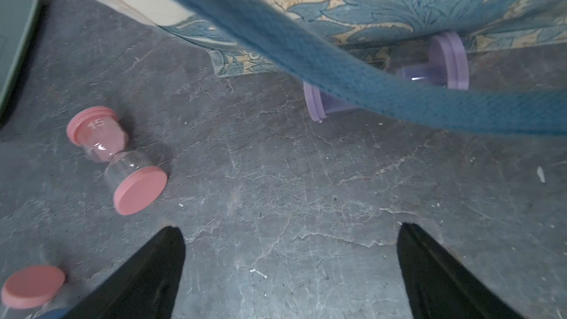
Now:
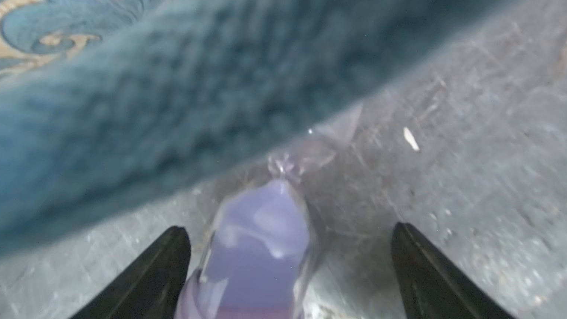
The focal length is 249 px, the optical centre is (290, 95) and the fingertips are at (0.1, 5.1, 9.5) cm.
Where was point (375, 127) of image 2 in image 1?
[518, 158]
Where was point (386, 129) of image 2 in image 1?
[525, 162]
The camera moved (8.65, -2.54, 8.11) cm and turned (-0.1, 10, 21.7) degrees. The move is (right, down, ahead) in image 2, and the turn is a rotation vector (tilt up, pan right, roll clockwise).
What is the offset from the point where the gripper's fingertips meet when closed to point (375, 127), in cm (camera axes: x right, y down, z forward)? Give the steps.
Same point in image 1: (518, 158)
Lens distortion: small
Without the rotation = (518, 158) rotated by (0.1, -10, -21.7) degrees = (455, 80)
Shift in x = 455 - 375 = 80 px
Pixels from centre = 455 - 290 = 165 px
Depth = (focal length * move right - pixels from centre * move ahead) / shift = (249 * 8.65 - 165 * 8.11) / 80 = (2153.85 - 1338.15) / 80 = 815.7 / 80 = 10.2 cm
Right of the camera = (x - centre x) * depth / focal length = (375 - 290) * 10.2 / 249 = 3.5 cm
Down from the camera = (y - centre y) * depth / focal length = (127 - 95) * 10.2 / 249 = 1.3 cm
Offset = (right, down, depth) - fingertips = (3.5, 1.3, 10.2) - (0.1, 5.1, 9.5) = (3.4, -3.8, 0.7) cm
Between the fingers? no
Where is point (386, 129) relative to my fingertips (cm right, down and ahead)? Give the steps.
Same point in image 1: (525, 162)
Lens distortion: small
Without the rotation = (525, 162) rotated by (0.1, -10, -21.7) degrees = (461, 81)
Shift in x = 461 - 386 = 75 px
Pixels from centre = 461 - 290 = 171 px
Depth = (focal length * move right - pixels from centre * move ahead) / shift = (249 * 8.65 - 171 * 8.11) / 75 = (2153.85 - 1386.81) / 75 = 767.04 / 75 = 10.2 cm
Right of the camera = (x - centre x) * depth / focal length = (386 - 290) * 10.2 / 249 = 3.9 cm
Down from the camera = (y - centre y) * depth / focal length = (129 - 95) * 10.2 / 249 = 1.4 cm
Offset = (right, down, depth) - fingertips = (3.9, 1.4, 10.2) - (0.1, 5.1, 9.5) = (3.8, -3.7, 0.7) cm
Between the fingers? no
